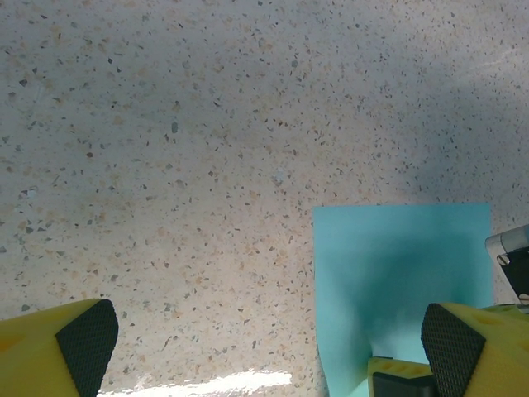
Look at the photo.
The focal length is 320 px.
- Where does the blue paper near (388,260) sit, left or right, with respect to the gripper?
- Right
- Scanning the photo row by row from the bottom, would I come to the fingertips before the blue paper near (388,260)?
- Yes
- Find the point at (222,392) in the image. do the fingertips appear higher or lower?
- Higher
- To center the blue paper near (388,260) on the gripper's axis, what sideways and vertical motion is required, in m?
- Right by 0.085 meters, down by 0.070 meters
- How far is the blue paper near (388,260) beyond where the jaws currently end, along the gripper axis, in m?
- Approximately 0.116 meters
